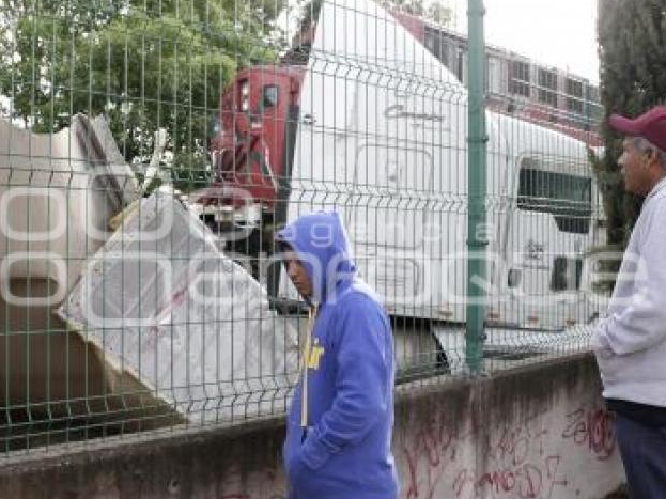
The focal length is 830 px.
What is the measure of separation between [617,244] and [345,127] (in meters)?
2.60

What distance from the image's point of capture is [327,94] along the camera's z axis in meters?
4.07

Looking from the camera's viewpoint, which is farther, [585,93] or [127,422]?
[585,93]

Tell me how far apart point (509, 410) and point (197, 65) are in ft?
8.67

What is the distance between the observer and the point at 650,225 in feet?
10.5

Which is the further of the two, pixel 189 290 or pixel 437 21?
pixel 437 21

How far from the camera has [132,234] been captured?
11.7ft

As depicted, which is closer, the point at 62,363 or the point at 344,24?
the point at 62,363

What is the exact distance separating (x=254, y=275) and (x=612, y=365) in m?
1.57

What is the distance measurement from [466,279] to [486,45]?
135cm

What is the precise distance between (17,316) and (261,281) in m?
1.06

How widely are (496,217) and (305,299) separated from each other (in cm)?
230

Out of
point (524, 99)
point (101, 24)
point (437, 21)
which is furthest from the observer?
point (524, 99)

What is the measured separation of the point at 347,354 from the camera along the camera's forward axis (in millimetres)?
2582

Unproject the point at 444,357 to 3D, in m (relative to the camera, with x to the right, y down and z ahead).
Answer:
(0.61, 0.59, 4.56)

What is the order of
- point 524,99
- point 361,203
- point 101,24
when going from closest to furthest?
point 101,24, point 361,203, point 524,99

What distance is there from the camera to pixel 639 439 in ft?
10.8

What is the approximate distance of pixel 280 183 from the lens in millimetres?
3707

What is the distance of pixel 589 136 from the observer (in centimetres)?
625

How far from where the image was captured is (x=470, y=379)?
450 centimetres

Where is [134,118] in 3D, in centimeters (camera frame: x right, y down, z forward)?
(-78, -51, 322)

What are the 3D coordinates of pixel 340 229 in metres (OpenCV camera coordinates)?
(0.02, -0.07, 2.79)

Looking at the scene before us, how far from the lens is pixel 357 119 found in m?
4.13
